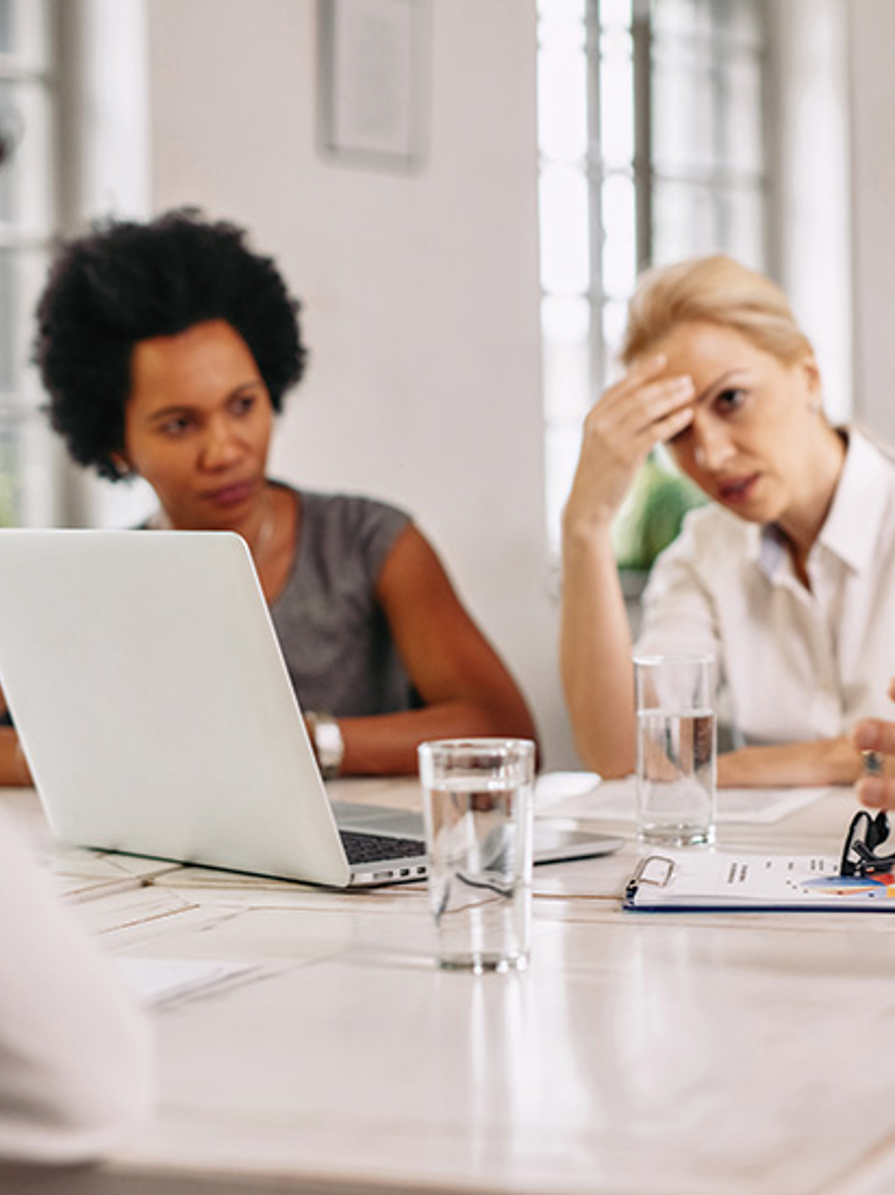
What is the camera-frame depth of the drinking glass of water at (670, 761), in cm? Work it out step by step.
Edges: (675, 652), (675, 847)
Actual size across the line of sight ≈ 16.6 cm
Size in the image = 847 - 652 = 195 px
Focal length ≈ 1810 px
Depth = focal length · actual size / size in the image = 1810 · 16.6 / 195 = 154.1 cm
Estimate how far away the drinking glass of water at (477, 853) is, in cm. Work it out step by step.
Edges: (478, 738), (478, 969)
Actual size across the line of sight ≈ 13.8 cm
Size in the image = 969 - 738 = 231 px
Depth = focal length · actual size / size in the image = 1810 · 13.8 / 231 = 108.1 cm
